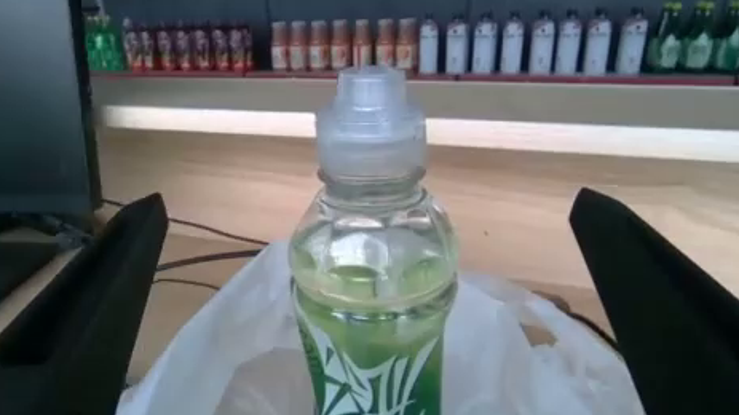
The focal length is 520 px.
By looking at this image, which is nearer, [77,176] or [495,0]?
[77,176]

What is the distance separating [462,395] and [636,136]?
182mm

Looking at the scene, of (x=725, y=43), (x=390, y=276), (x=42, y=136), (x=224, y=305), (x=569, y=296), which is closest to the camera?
(x=390, y=276)

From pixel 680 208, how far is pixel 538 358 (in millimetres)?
213

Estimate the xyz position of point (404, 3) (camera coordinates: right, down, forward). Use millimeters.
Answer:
(108, -650, 1708)

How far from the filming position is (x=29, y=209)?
396mm

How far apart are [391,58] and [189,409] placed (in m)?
1.52

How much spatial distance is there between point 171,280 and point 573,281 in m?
0.37

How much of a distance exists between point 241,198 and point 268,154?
0.06m

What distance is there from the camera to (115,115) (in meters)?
0.41

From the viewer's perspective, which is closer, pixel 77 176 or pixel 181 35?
pixel 77 176

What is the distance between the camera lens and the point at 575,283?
0.47 m

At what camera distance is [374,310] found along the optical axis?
171mm

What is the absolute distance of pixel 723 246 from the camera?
0.43m

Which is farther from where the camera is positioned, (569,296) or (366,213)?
(569,296)

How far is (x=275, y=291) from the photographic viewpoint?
297mm

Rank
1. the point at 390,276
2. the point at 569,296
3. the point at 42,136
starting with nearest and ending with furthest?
1. the point at 390,276
2. the point at 42,136
3. the point at 569,296

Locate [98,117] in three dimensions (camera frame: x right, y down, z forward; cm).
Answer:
(-22.1, -7.3, 41.2)

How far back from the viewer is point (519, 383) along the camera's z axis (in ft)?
0.97

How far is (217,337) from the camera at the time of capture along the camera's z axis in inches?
10.55

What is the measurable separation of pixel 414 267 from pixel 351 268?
2.0cm

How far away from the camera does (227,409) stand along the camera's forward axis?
1.016 ft

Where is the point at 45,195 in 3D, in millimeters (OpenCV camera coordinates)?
(-254, -9, 391)
